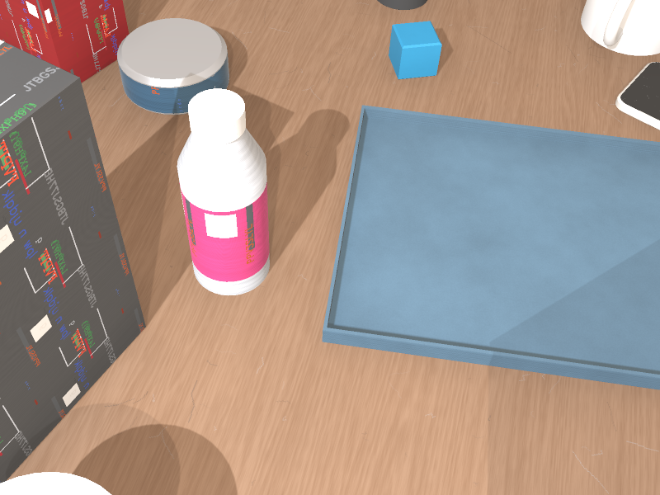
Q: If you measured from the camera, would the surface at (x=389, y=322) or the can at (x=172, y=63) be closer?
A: The surface at (x=389, y=322).
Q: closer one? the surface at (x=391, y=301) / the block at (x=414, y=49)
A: The surface at (x=391, y=301).
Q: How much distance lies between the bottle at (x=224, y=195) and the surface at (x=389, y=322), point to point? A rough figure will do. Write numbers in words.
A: Fourteen centimetres.
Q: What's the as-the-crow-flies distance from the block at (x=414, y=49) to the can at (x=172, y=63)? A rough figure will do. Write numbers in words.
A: Nineteen centimetres.
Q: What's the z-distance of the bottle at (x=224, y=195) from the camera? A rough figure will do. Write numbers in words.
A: Forty-three centimetres.
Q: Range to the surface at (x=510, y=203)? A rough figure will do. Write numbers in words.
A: Fifty-six centimetres.
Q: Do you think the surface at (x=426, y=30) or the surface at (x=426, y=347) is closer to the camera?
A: The surface at (x=426, y=347).
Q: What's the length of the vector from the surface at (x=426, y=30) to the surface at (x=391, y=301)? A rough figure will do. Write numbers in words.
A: Twenty-five centimetres.
